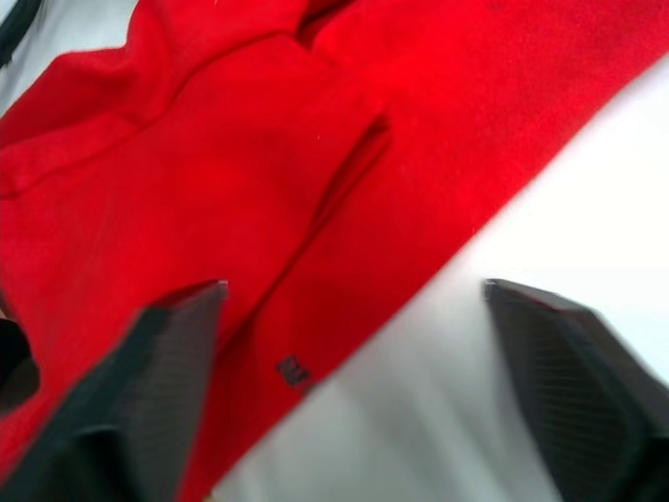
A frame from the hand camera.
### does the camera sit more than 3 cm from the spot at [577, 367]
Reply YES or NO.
YES

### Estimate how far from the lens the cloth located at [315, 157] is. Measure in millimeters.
111 mm

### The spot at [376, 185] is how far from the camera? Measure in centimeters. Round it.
11 cm

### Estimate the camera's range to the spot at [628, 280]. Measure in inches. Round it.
4 in

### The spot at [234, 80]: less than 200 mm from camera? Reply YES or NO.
YES

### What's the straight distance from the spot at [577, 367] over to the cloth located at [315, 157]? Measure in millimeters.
77 mm

